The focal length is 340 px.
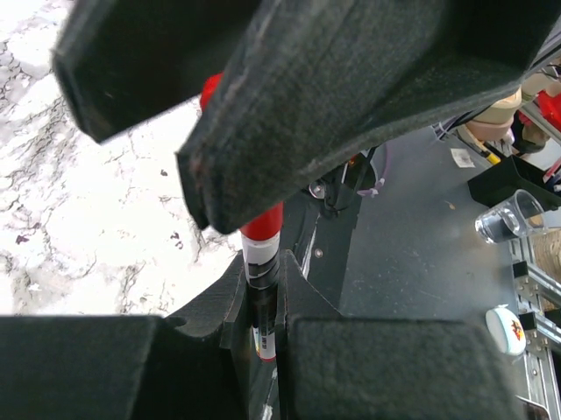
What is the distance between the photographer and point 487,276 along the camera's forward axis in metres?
0.635

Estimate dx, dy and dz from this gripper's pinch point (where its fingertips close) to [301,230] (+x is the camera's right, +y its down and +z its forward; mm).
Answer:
(30, 3, 314)

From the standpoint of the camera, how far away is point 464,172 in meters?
0.753

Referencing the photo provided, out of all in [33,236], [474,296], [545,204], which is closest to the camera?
[33,236]

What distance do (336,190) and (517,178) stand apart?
389mm

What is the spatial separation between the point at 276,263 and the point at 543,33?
0.084 metres

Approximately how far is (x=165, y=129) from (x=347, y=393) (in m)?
0.441

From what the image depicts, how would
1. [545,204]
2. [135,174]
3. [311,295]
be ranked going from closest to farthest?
[311,295] → [135,174] → [545,204]

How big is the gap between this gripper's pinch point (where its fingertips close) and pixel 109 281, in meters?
0.240

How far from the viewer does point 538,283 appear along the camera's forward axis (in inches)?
26.83

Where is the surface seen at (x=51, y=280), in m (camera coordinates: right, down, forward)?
(-0.206, 0.059, 0.301)

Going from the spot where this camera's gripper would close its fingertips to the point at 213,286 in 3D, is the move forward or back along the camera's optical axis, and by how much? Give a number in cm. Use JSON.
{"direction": "back", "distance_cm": 4.8}

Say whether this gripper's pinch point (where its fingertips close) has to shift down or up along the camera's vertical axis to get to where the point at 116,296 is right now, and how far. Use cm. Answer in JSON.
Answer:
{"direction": "down", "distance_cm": 5.9}

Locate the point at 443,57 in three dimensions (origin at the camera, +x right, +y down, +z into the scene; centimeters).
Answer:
(3.4, -3.3, 7.2)

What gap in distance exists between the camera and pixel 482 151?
0.829 metres

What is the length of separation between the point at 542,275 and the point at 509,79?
785 mm

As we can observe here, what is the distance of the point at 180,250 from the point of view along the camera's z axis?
371mm

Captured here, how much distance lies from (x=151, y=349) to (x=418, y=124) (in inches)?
2.27

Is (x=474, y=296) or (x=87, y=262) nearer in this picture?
(x=87, y=262)

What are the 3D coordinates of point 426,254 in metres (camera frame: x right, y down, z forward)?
(0.239, 0.067, 0.572)

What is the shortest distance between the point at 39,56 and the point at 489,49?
46.9cm

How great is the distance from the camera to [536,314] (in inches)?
24.26

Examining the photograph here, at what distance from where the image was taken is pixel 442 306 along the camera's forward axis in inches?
21.16

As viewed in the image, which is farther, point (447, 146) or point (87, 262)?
point (447, 146)

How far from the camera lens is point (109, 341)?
1.29 inches

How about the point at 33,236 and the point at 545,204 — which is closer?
the point at 33,236

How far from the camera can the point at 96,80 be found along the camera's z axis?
48 millimetres
